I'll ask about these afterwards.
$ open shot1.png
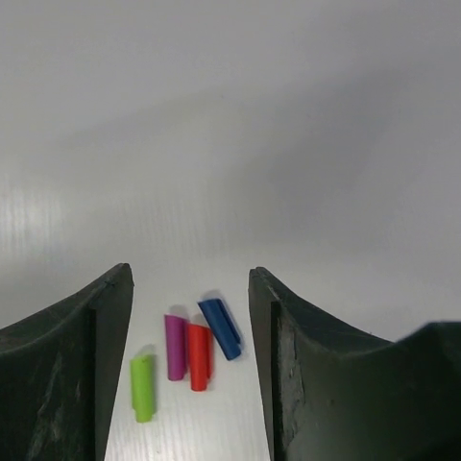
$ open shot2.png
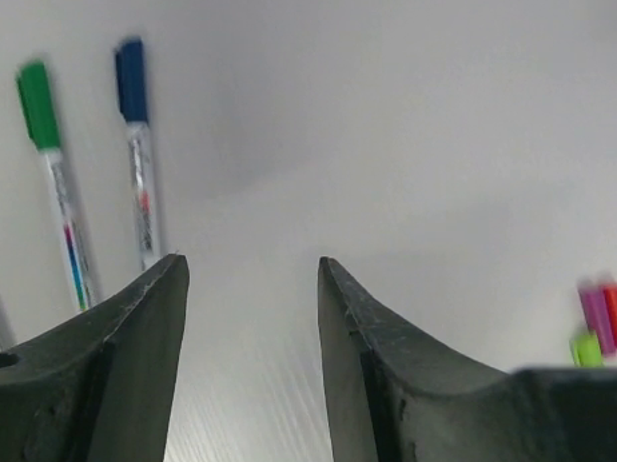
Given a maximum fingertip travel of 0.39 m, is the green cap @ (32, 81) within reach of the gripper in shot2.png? yes
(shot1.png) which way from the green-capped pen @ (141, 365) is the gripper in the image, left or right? right
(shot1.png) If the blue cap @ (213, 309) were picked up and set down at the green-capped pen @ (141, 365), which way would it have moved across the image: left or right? left
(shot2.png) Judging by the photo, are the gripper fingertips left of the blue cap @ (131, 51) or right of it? right
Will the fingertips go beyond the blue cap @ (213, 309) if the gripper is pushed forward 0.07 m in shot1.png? yes
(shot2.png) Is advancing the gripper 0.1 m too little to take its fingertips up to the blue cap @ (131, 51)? yes
